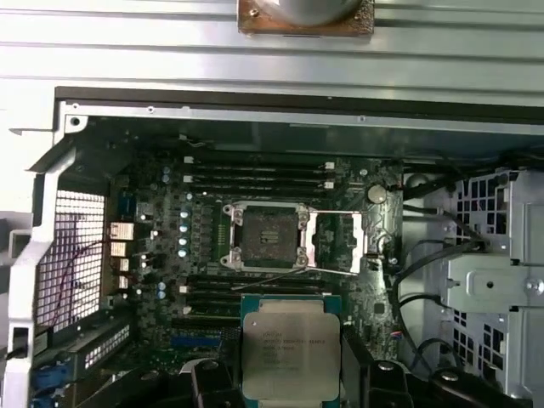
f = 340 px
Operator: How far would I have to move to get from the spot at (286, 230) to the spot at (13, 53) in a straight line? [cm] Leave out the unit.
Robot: 38.2
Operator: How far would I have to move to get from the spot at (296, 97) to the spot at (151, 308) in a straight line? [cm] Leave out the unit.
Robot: 27.3
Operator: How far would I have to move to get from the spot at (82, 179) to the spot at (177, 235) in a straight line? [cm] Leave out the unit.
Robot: 11.6
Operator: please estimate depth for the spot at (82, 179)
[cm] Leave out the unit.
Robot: 27.9
